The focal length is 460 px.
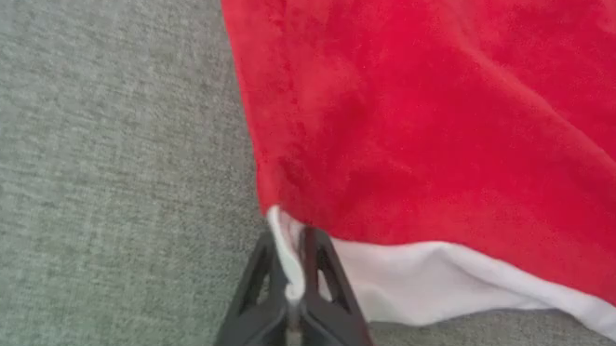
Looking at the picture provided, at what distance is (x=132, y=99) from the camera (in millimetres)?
110

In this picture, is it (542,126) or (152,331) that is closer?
(152,331)

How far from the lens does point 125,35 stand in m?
0.114

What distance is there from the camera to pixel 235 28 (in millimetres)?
116

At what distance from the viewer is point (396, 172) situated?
0.124 m

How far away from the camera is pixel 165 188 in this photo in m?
0.107

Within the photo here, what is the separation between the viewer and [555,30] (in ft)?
0.500

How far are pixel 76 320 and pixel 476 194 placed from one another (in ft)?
0.346

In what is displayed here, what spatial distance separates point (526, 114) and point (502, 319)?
0.060 m

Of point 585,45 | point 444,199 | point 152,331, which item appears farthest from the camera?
point 585,45

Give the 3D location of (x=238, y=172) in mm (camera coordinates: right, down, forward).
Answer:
(-17, 0, 115)

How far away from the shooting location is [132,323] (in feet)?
0.325

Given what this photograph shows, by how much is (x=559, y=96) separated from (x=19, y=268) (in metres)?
0.160

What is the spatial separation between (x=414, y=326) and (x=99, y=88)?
0.326ft

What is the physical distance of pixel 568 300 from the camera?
13.3 centimetres

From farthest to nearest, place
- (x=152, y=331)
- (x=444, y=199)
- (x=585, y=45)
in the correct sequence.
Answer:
(x=585, y=45)
(x=444, y=199)
(x=152, y=331)

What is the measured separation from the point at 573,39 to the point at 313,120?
10.1 cm

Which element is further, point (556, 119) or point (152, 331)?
point (556, 119)

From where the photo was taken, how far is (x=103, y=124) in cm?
10.6

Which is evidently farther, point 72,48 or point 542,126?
point 542,126

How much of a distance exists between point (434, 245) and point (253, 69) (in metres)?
0.065

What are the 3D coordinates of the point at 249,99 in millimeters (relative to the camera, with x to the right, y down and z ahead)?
(-14, -18, 114)

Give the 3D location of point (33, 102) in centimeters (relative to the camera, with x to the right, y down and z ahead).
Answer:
(-6.1, -1.6, 10.2)
